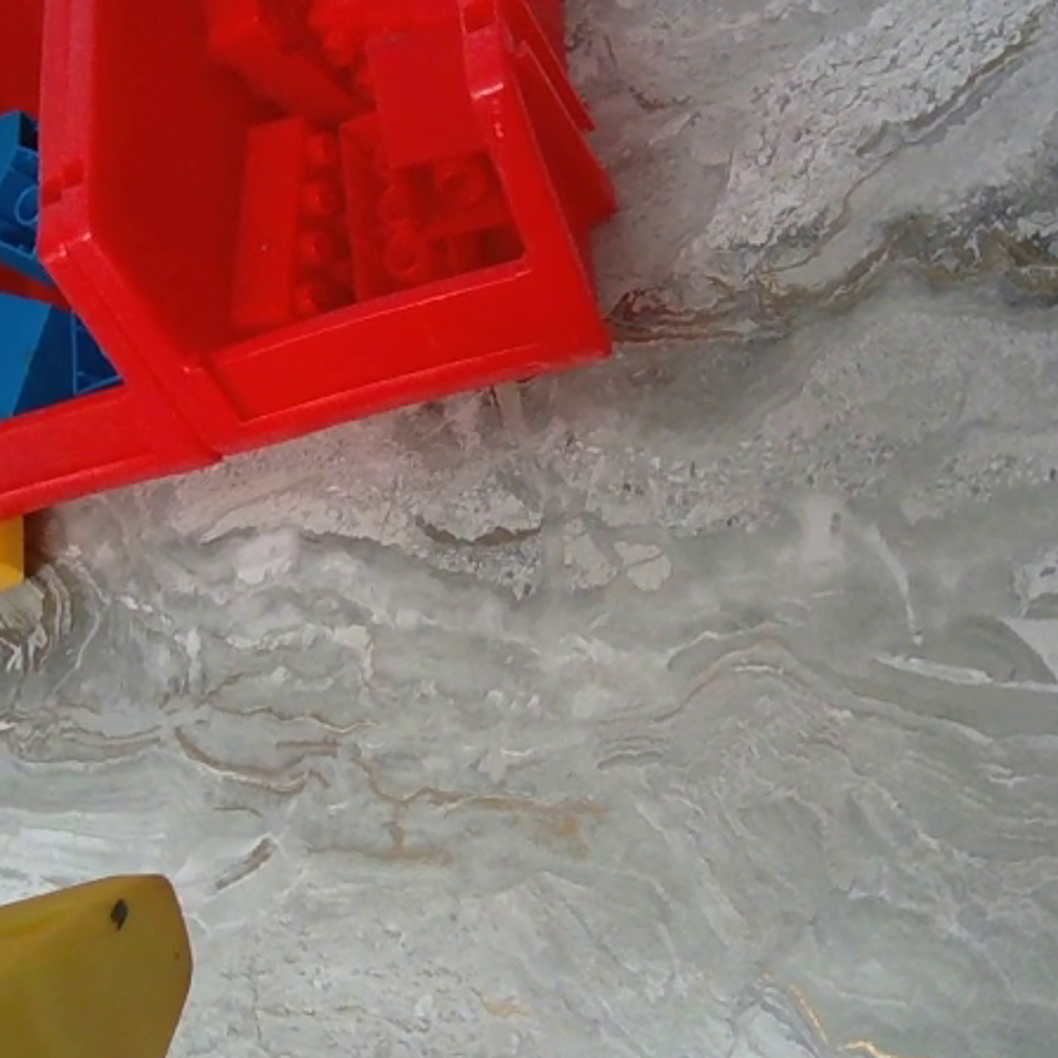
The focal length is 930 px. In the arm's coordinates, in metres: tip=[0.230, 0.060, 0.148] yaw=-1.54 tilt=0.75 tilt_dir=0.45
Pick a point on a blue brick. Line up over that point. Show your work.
Blue brick: pixel (3, 211)
Going straight down, the gripper lands at: (840, 836)
Offset right in the picture ~ -0.242 m
Offset up in the picture ~ 0.194 m
Picture right, in the arm's axes = (cos(yaw), sin(yaw)) = (cos(-1.54), sin(-1.54)) = (0.031, -1.000)
Picture up, in the arm's axes = (-sin(yaw), cos(yaw)) = (1.000, 0.031)
Move = offset right * picture right + offset up * picture up = -0.242 * (0.031, -1.000) + 0.194 * (1.000, 0.031) = (0.186, 0.248) m
Goal = tip + move = (0.230, 0.060) + (0.186, 0.248) = (0.416, 0.308) m
Distance to move = sqrt(0.186**2 + 0.248**2) = 0.310 m
Already lined up (within 0.02 m)? 0.310 >= 0.02, so no
